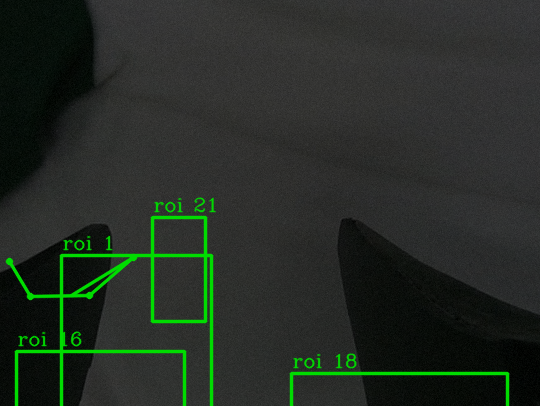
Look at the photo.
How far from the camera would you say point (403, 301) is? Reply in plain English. The camera sees point (403, 301) at a depth of 3.7in.
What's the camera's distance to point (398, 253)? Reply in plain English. Point (398, 253) appears at a camera distance of 4.6in.
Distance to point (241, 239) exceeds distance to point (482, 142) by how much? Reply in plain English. Along the optical axis, point (241, 239) is offset behind point (482, 142) by 1.4in.
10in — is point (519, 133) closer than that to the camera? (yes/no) yes
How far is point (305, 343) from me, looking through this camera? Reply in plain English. The distance from the camera to point (305, 343) is 9.2in.
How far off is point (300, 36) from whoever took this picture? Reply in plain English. Point (300, 36) appears at a camera distance of 8.8in.
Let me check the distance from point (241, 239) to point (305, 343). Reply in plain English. The Euclidean distance from point (241, 239) to point (305, 343) measures 2.2in.
